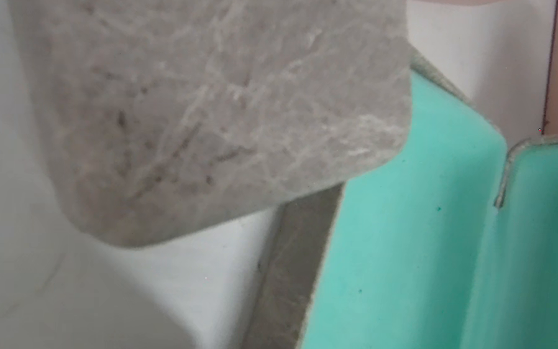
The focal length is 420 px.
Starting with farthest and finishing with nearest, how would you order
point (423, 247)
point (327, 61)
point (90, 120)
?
1. point (423, 247)
2. point (327, 61)
3. point (90, 120)

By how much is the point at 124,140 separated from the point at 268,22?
2.7cm

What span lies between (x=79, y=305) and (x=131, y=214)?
40 millimetres

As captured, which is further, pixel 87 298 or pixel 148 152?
pixel 87 298

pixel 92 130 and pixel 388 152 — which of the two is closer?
pixel 92 130

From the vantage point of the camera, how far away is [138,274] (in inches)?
3.39

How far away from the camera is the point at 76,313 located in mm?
78

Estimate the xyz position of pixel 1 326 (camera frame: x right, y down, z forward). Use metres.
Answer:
(-0.051, 0.026, 0.069)

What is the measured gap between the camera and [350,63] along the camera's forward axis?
73mm

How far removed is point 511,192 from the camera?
0.442 feet

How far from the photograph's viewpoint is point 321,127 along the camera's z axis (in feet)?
0.23

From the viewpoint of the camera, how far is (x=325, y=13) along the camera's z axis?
68 mm

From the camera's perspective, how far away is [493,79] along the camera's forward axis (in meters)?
0.17

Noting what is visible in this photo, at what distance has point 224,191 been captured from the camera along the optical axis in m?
0.06

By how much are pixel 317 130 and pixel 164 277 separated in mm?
47

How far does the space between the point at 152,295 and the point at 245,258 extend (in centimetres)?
2.5

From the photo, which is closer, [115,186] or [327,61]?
[115,186]

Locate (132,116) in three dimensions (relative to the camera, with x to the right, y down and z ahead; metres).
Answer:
(-0.018, -0.007, 0.050)

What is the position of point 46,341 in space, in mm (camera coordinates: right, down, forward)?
(-45, 30, 75)

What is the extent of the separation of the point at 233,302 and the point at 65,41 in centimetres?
7.4

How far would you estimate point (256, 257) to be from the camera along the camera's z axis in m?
0.11

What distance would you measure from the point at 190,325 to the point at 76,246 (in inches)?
1.29

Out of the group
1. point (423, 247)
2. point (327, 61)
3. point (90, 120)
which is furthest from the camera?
point (423, 247)
